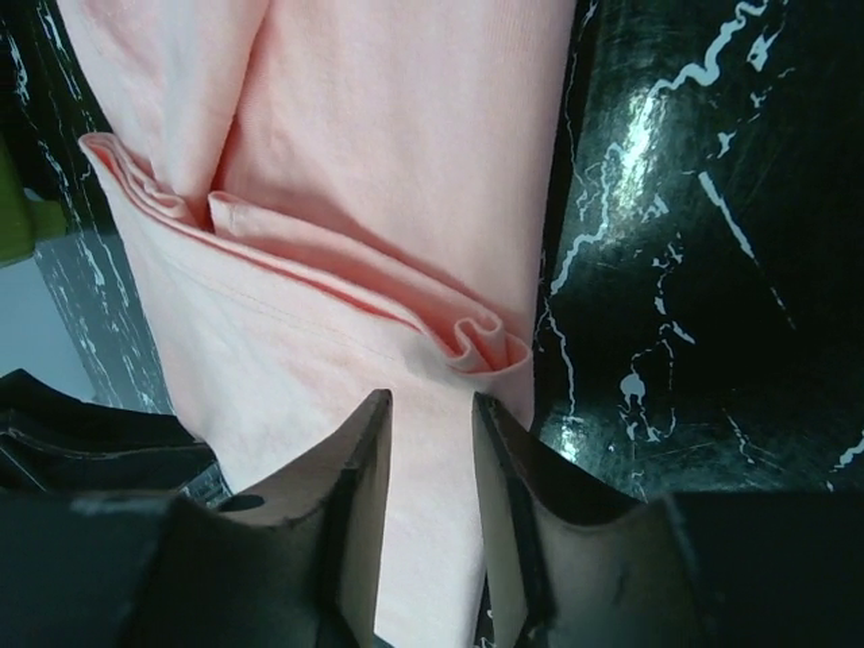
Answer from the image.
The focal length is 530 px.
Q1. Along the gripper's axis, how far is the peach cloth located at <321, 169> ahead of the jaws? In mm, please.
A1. 55

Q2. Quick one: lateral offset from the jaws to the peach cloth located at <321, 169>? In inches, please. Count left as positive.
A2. 1.3

